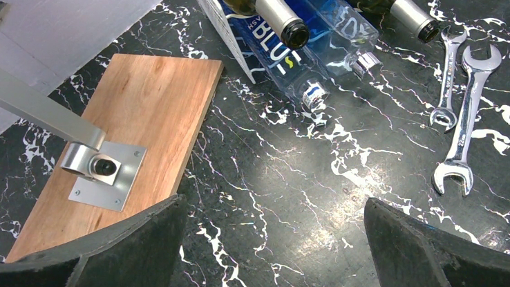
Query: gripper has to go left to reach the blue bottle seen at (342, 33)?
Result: No
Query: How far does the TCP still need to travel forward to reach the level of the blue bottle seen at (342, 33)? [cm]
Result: 30.1 cm or so.
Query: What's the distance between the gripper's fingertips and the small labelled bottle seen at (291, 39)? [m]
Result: The fingertips are 0.207 m from the small labelled bottle seen at (291, 39).
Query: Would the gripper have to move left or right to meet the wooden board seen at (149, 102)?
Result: Left for the wooden board seen at (149, 102).
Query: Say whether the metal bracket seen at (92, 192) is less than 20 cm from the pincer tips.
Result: No
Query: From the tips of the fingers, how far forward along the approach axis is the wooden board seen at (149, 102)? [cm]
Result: Roughly 30.5 cm.
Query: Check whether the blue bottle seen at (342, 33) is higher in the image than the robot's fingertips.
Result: Yes.
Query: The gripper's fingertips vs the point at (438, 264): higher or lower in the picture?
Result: The gripper's fingertips are higher in the picture.
